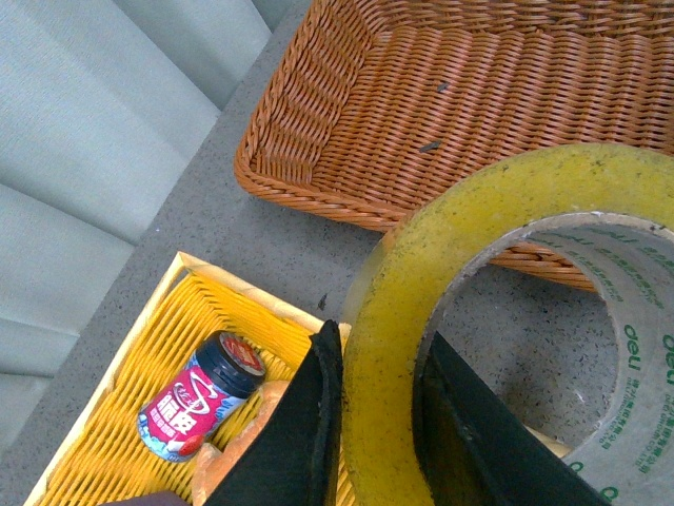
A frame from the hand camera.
Q1. checking depth order, the spot at [649, 31] or the spot at [230, 456] nearer the camera?
A1. The spot at [230, 456].

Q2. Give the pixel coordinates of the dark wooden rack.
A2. This photo doesn't show any dark wooden rack.

